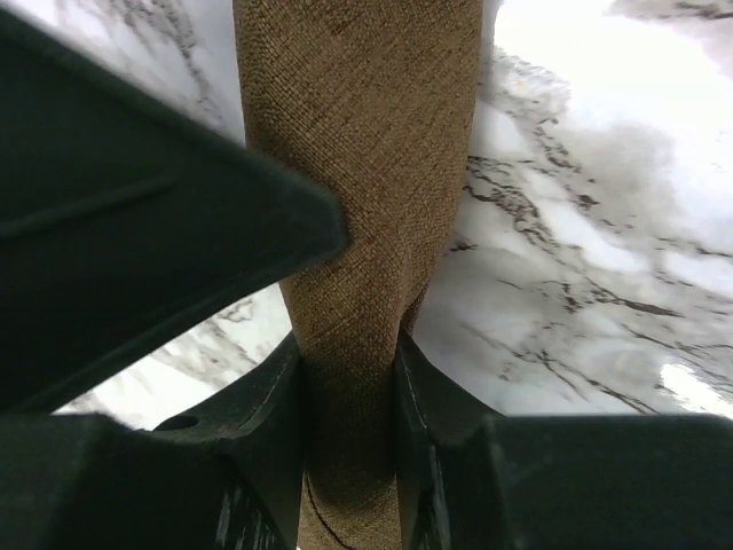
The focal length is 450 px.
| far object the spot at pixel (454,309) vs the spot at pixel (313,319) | the spot at pixel (454,309) |
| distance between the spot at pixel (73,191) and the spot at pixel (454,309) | 0.108 metres |
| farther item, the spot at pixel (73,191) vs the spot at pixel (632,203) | the spot at pixel (632,203) |
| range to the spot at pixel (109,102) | 0.065 metres |
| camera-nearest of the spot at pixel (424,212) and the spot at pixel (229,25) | the spot at pixel (424,212) |
